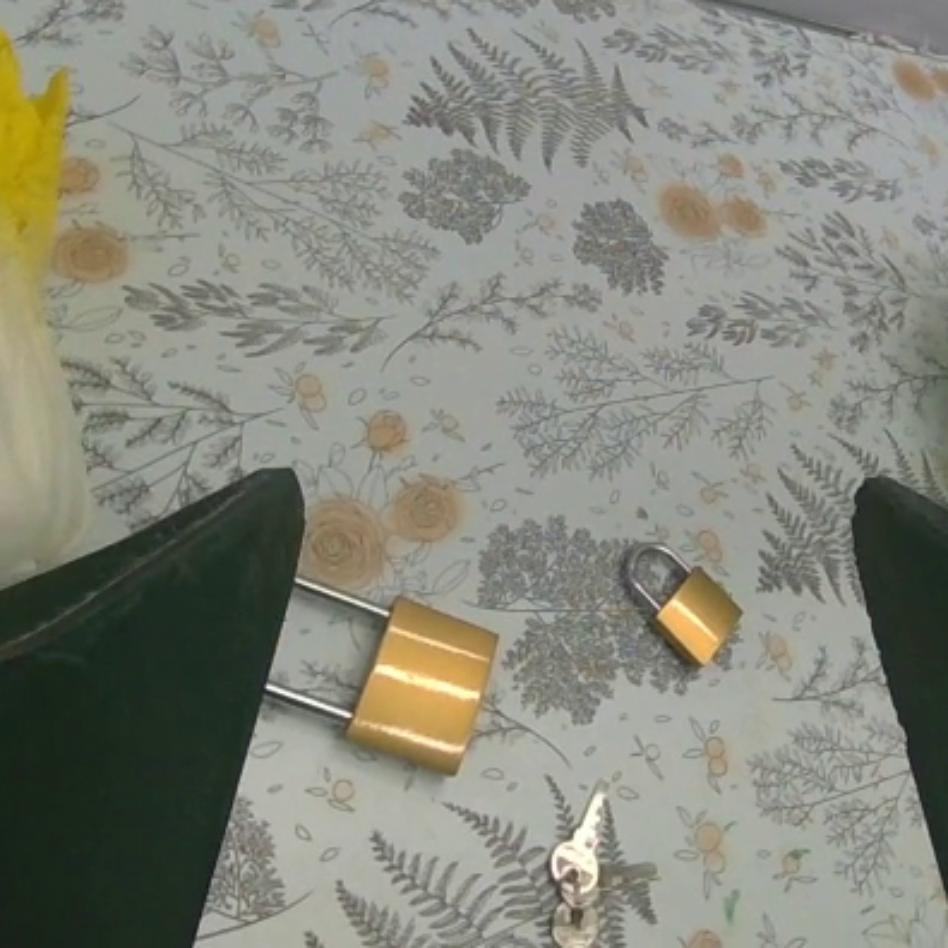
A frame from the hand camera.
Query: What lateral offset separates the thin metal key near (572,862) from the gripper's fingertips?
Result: Left by 0.3 cm.
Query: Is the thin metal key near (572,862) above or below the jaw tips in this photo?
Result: Below.
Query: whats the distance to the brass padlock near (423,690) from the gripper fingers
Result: Approximately 23.4 cm.
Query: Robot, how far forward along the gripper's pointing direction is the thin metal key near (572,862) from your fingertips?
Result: Approximately 0.7 cm.
